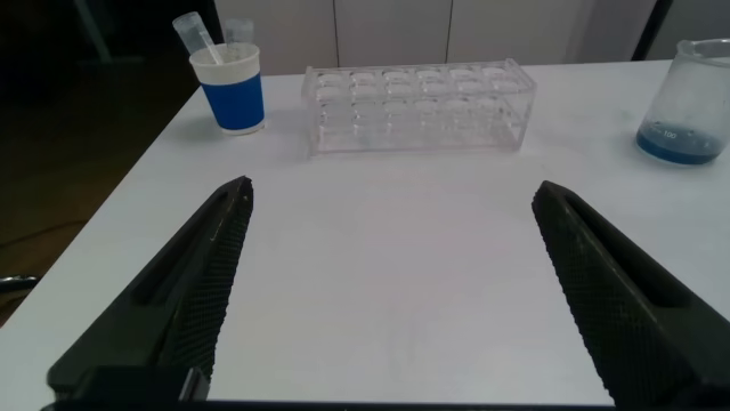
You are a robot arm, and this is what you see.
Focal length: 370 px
1. Looking at the picture, what's the actual width of the blue-banded white cup near <229, 79>? Give it in centimetres. Return JSON.
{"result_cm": 6.3}
2. What's the real length of the blue-banded white cup near <229, 79>, longest dimension? Give it in centimetres. Return JSON.
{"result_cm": 10.6}
